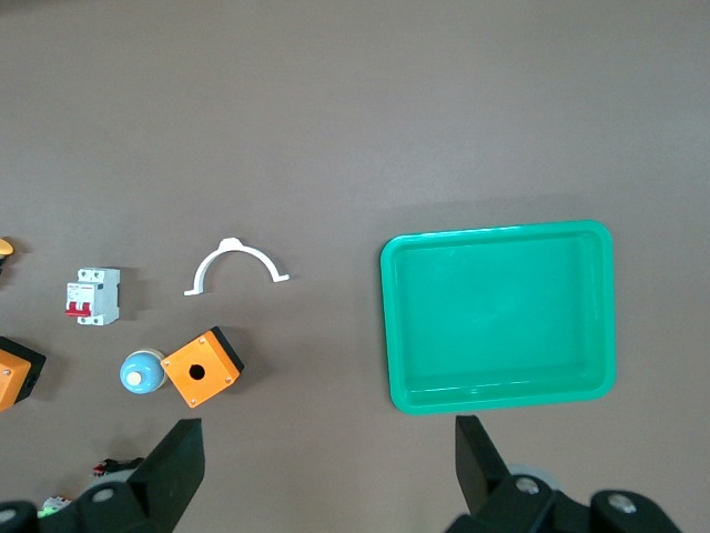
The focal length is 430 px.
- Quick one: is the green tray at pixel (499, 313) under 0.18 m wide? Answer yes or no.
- no
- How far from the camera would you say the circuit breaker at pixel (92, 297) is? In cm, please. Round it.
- 57 cm or so.
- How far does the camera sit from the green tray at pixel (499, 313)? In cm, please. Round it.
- Maybe 64 cm.
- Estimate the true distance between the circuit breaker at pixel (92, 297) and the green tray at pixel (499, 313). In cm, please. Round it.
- Looks like 57 cm.
